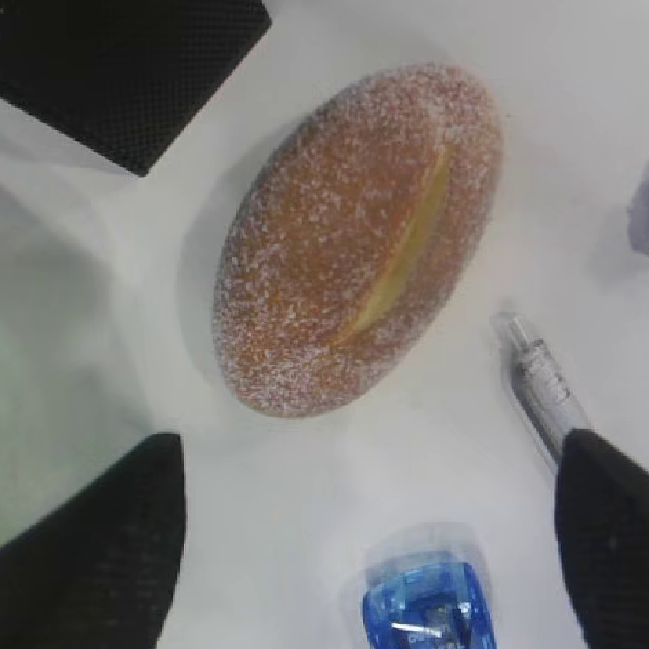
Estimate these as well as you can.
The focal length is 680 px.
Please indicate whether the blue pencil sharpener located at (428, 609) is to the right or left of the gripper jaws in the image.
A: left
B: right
B
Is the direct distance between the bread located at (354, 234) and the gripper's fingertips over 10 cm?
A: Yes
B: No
B
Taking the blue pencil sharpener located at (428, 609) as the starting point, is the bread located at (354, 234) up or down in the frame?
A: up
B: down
A
